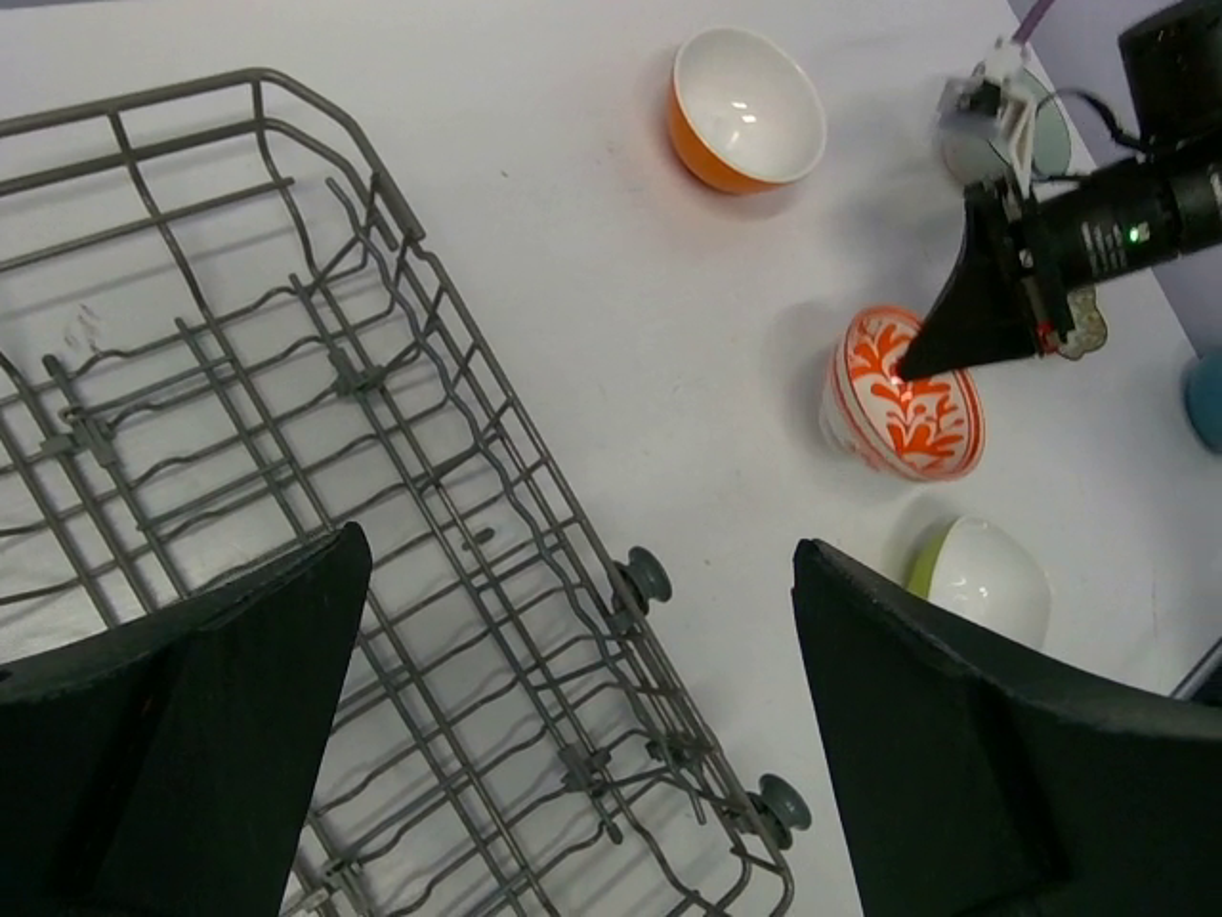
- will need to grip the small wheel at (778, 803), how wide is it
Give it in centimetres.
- 2.1 centimetres.
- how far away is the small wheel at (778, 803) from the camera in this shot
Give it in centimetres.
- 33.1 centimetres.
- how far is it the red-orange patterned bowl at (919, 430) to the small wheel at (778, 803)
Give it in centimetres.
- 25.4 centimetres.
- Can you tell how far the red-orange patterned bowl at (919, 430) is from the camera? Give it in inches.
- 18.6 inches.
